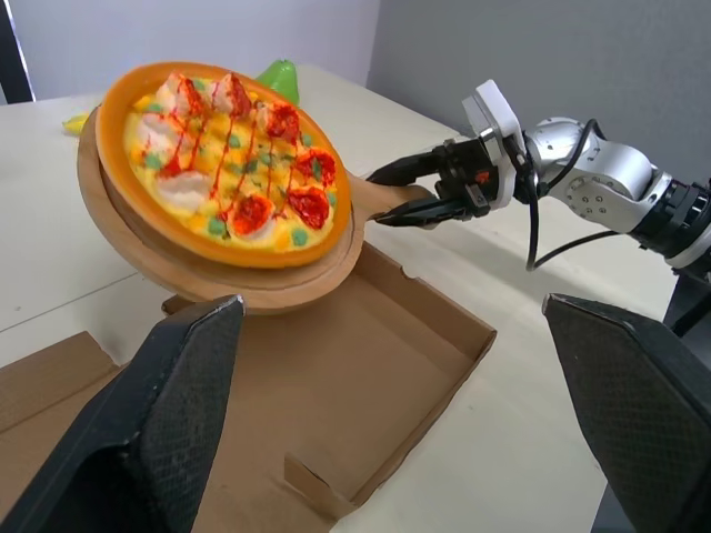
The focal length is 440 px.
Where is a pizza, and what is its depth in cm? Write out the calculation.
Position in the image: (226, 154)
Opposite edges: (130, 112), (336, 214)
Span in pixels = √((336 - 130)² + (214 - 112)²) = 230 px
Physical span ≈ 14.3 cm
Distance from the camera = focal length × physical span / span in pixels = 440 × 14.3 / 230 = 27.4 cm
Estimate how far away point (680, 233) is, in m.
0.34
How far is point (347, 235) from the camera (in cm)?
32.6
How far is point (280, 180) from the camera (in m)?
0.30
